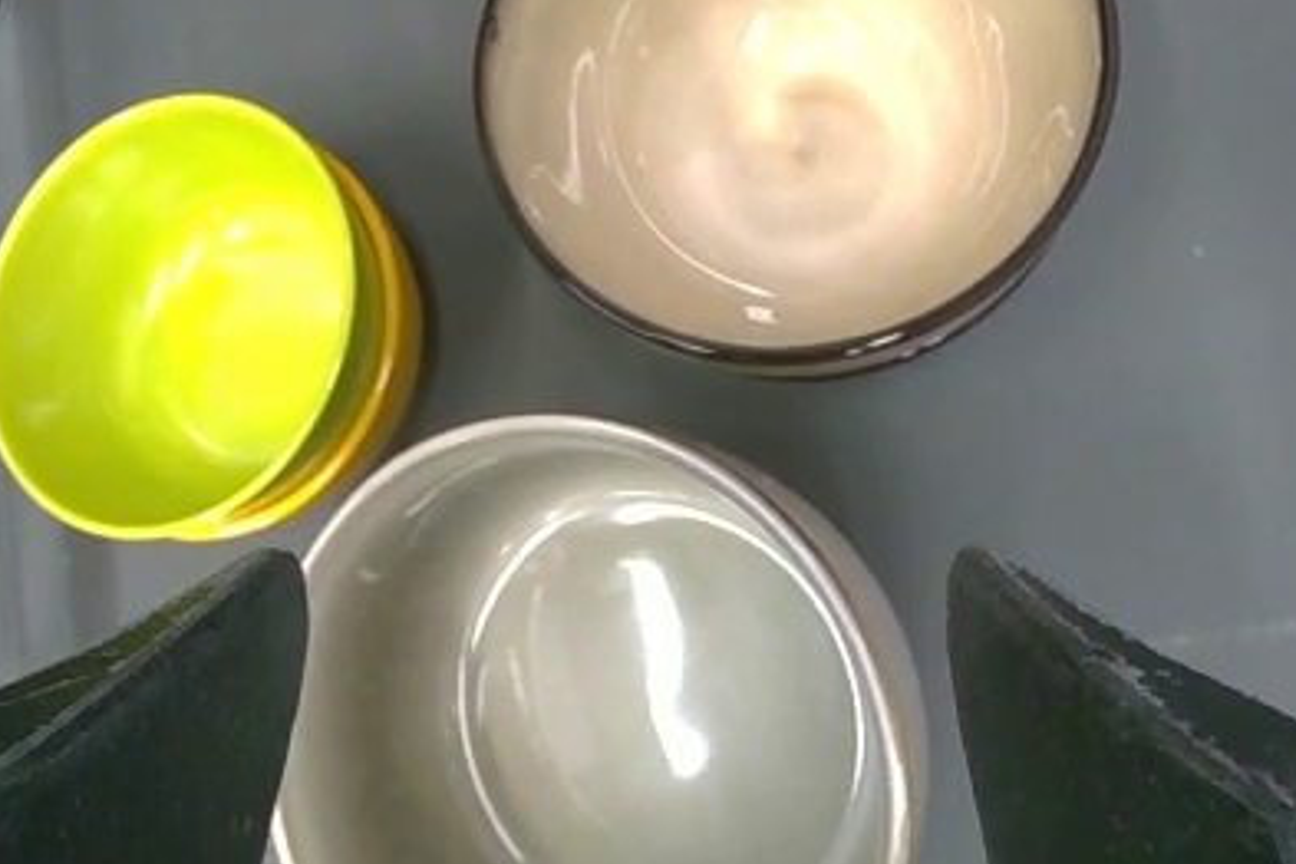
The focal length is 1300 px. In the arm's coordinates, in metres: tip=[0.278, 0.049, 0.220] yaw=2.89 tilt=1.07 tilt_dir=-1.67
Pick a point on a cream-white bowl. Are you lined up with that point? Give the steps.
Cream-white bowl: at (608, 753)
Spot straight below the gripper: (817, 604)
Error right in the image ≈ -0.053 m
Error up in the image ≈ -0.035 m
Image right, in the arm's axes = (cos(yaw), sin(yaw)) = (cos(2.89), sin(2.89)) = (-0.969, 0.249)
Image up, in the arm's axes = (-sin(yaw), cos(yaw)) = (-0.249, -0.969)
Move = error right * image right + error up * image up = -0.053 * (-0.969, 0.249) + (-0.035) * (-0.249, -0.969) = (0.060, 0.021) m
Target = tip + move = (0.278, 0.049) + (0.060, 0.021) = (0.338, 0.070) m
Distance to move = sqrt(0.060^2 + 0.021^2) = 0.064 m
Lined up (within 0.02 m)? 0.064 >= 0.02, so no
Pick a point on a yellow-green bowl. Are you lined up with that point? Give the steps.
Yellow-green bowl: at (169, 298)
Spot straight below the gripper: (817, 604)
Error right in the image ≈ -0.188 m
Error up in the image ≈ 0.088 m
Image right, in the arm's axes = (cos(yaw), sin(yaw)) = (cos(2.89), sin(2.89)) = (-0.969, 0.249)
Image up, in the arm's axes = (-sin(yaw), cos(yaw)) = (-0.249, -0.969)
Move = error right * image right + error up * image up = -0.188 * (-0.969, 0.249) + 0.088 * (-0.249, -0.969) = (0.160, -0.132) m
Target = tip + move = (0.278, 0.049) + (0.160, -0.132) = (0.438, -0.083) m
Distance to move = sqrt(0.160^2 + (-0.132)^2) = 0.207 m
Lined up (within 0.02 m)? 0.207 >= 0.02, so no
